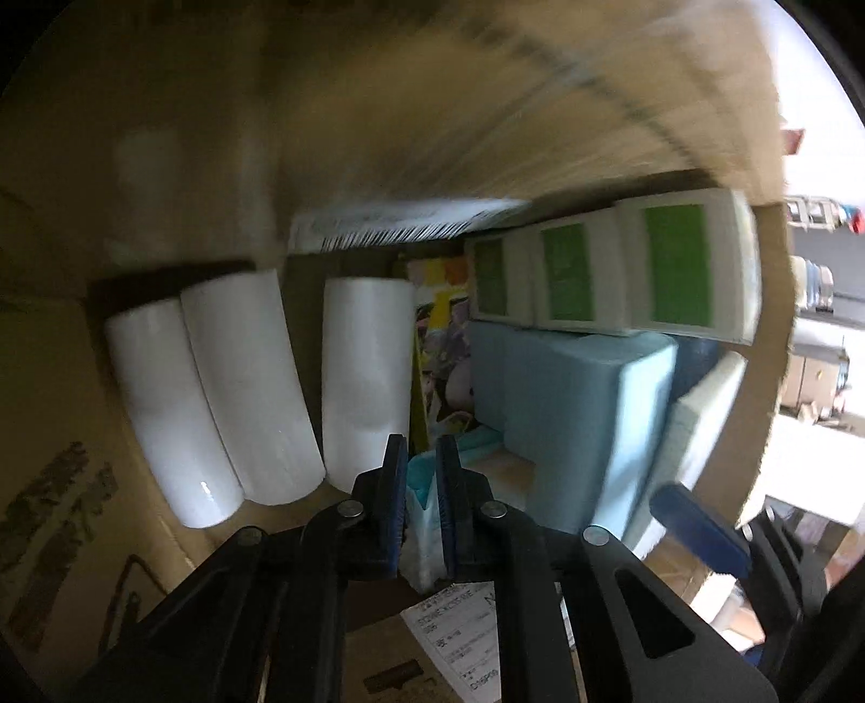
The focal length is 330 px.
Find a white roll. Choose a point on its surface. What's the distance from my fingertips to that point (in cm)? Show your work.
Where the fingertips would meet: pixel (426, 446), depth: about 13.1 cm
White roll: pixel (367, 345), depth: about 14.3 cm
Forward = object depth - fingertip depth = 14.3 - 13.1 = 1.2 cm
Right of the fingertips: about -2.5 cm
Down from the fingertips: about -4.1 cm
Straight-line distance = sqrt(forward^2 + right^2 + down^2) = sqrt(1.2^2 + (-2.5)^2 + (-4.1)^2) = 4.9 cm
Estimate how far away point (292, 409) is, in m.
0.135
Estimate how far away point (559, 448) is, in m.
0.111
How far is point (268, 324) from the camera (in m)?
0.124
